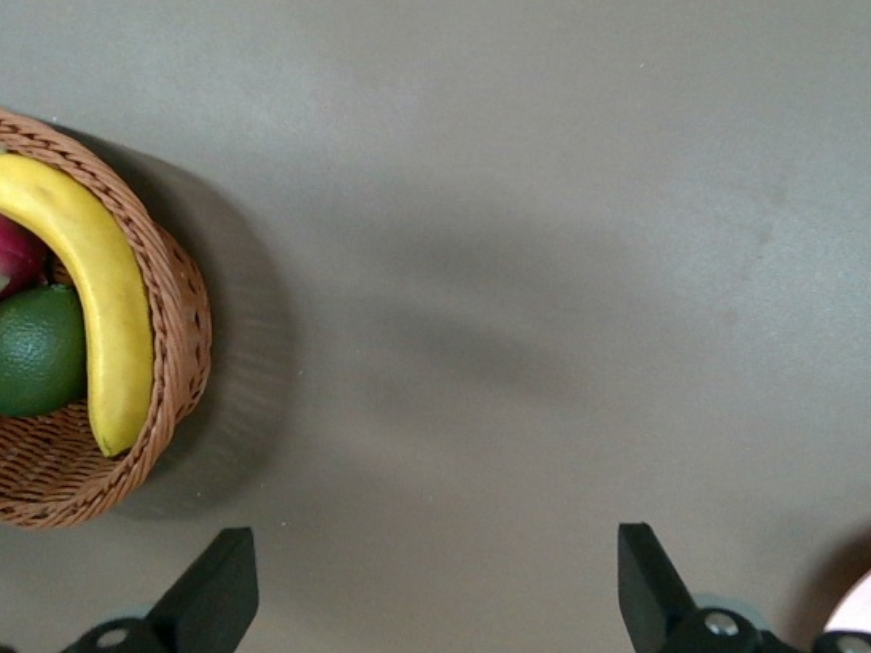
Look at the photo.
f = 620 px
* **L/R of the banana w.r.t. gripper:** left
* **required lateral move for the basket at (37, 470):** left
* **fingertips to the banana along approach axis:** 19.3 cm
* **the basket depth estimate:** 40.3 cm
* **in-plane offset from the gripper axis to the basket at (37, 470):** left by 27.8 cm, down by 7.1 cm
